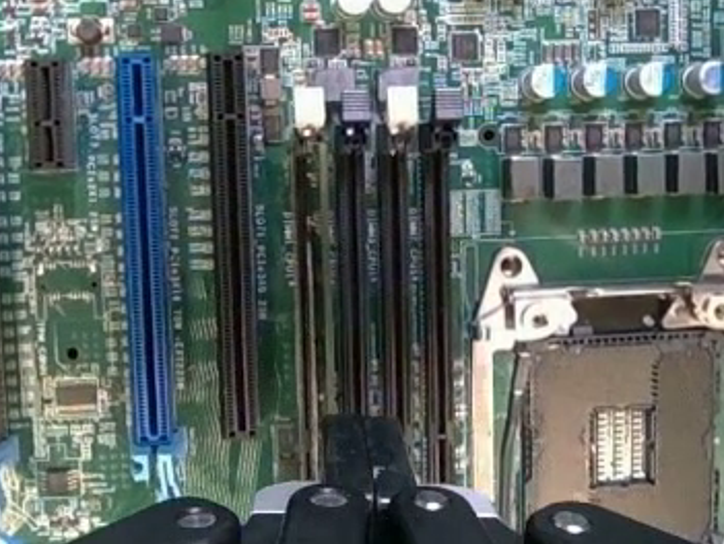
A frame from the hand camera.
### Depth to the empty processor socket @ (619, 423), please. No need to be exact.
21cm

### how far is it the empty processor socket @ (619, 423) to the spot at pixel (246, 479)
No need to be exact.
10cm

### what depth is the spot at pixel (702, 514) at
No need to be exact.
22cm

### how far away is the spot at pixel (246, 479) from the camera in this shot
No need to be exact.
20cm

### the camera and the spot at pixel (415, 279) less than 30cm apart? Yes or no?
Yes

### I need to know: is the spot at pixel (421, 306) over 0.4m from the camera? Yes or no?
No

